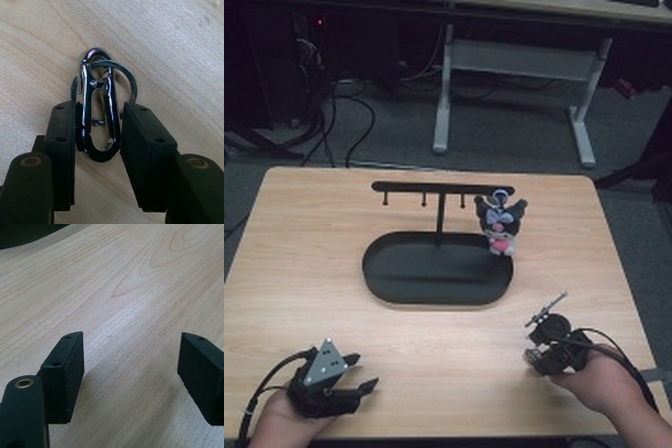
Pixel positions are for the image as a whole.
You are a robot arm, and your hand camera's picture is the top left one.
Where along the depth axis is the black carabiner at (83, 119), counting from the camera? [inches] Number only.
3.8
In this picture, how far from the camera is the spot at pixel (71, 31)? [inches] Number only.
4.4
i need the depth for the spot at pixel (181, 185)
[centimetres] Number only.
7.0
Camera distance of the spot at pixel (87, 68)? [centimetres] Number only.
10.4
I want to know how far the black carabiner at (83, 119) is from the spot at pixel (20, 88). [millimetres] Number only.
37
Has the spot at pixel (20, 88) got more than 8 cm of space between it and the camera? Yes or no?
yes
